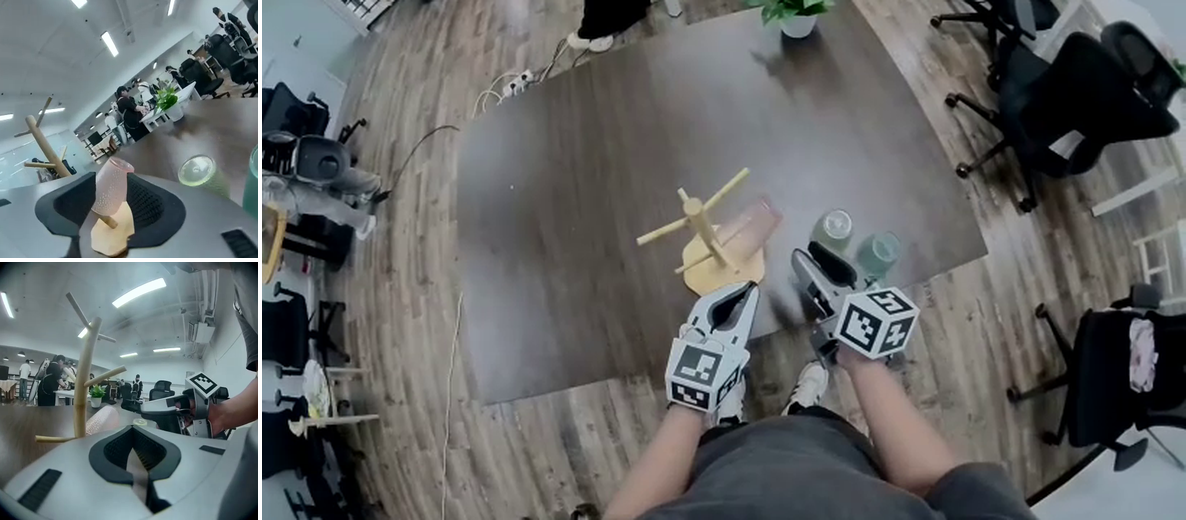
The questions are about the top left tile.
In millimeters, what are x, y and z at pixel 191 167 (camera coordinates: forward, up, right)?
(259, -106, 175)

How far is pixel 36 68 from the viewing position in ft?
6.14

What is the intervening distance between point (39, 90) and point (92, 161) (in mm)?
4012

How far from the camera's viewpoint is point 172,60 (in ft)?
13.94

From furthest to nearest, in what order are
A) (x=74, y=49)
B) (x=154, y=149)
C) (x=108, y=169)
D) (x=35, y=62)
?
(x=74, y=49) > (x=35, y=62) > (x=154, y=149) > (x=108, y=169)

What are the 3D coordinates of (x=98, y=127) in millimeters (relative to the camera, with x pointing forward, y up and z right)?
(5436, 84, -1720)

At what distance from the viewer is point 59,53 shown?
2.08 m

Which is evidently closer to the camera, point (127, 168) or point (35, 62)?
point (127, 168)

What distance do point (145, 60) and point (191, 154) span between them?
15.620 feet

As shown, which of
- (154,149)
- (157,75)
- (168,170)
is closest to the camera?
(168,170)

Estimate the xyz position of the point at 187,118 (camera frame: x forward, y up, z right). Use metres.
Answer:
(0.541, 0.058, 0.334)

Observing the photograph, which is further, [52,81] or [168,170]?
[52,81]

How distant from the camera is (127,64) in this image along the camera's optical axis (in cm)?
396.3

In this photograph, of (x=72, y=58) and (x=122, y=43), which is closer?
(x=72, y=58)

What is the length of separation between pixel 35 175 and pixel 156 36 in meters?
7.17

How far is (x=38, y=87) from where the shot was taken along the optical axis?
247.7cm

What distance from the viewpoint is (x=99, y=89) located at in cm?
435.1

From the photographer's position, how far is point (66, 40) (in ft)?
6.05

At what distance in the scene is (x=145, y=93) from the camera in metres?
1.80

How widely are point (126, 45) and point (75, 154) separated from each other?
550.0 cm

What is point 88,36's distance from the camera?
2.24 metres

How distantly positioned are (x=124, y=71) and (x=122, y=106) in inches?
125.66

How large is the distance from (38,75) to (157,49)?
4.74m
